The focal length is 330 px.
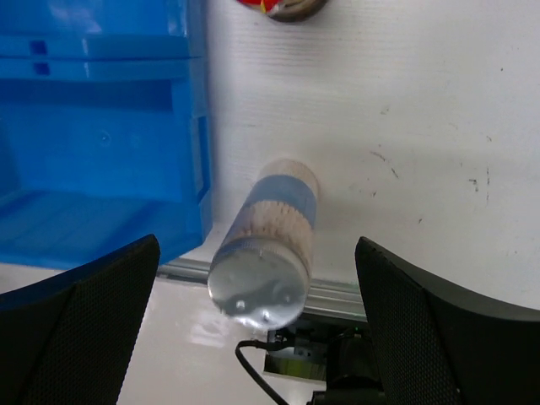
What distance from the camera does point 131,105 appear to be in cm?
30.1

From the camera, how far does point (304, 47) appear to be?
0.26m

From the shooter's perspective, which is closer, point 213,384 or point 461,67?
point 461,67

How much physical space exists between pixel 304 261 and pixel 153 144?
0.672ft

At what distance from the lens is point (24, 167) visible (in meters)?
0.34

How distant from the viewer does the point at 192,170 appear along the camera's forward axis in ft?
0.86

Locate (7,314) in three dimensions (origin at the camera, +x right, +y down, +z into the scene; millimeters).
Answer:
(-53, 21, 65)

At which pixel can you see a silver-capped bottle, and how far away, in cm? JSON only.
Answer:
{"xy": [274, 215], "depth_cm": 20.4}

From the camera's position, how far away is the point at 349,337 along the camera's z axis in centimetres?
35.8

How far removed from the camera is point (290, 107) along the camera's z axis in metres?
0.28

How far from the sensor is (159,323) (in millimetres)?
417

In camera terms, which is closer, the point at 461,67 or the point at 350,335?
the point at 461,67

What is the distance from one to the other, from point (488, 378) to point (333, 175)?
24.9cm

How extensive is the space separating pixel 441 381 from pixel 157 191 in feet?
1.01

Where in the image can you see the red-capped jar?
(283, 8)

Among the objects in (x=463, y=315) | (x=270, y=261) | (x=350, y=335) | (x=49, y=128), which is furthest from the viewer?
(x=350, y=335)

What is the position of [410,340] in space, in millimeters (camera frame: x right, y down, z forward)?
(39, 37, 91)

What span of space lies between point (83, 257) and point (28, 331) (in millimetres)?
206

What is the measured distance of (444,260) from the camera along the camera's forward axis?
322 millimetres
